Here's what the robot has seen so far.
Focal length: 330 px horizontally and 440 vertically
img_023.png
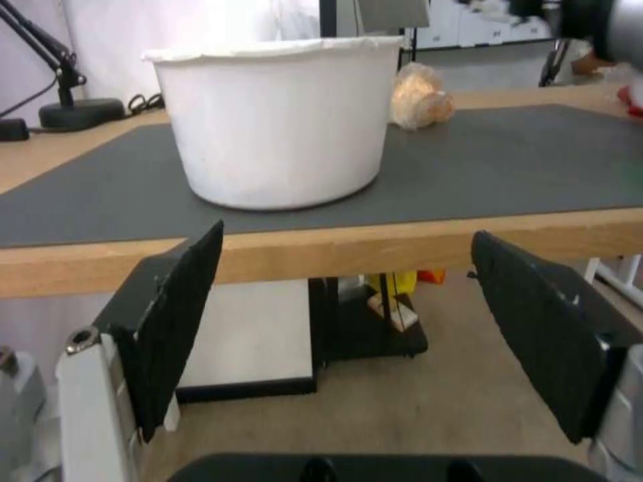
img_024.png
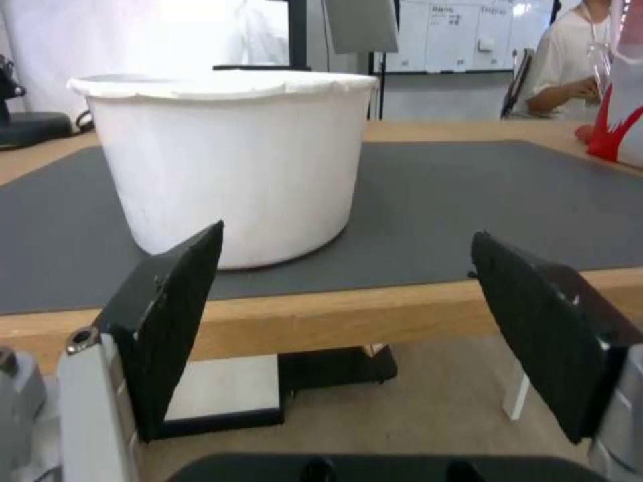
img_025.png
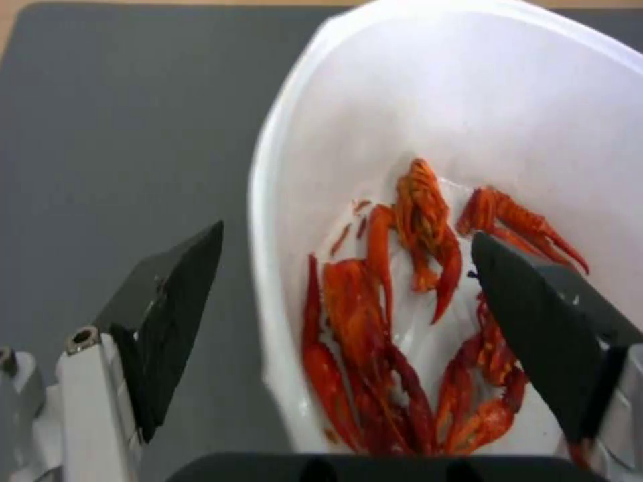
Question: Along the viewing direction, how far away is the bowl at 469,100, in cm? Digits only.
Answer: 20.0

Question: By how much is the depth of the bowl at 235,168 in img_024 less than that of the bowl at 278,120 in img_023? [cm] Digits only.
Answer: 3.4

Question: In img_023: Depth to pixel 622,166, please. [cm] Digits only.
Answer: 33.4

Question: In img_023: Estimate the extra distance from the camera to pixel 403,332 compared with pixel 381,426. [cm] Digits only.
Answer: 23.4

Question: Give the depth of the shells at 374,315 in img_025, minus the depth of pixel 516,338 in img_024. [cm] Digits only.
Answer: 6.5

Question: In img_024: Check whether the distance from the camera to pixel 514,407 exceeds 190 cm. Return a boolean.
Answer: false

